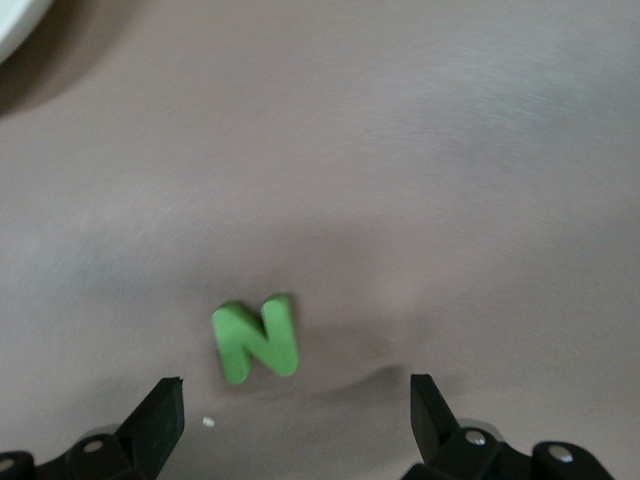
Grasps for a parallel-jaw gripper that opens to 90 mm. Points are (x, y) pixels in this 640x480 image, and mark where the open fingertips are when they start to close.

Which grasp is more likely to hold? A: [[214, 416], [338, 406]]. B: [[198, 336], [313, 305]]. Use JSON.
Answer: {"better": "B", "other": "misses"}

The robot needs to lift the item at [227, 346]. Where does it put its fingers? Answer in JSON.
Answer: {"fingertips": [[197, 346], [322, 326]]}

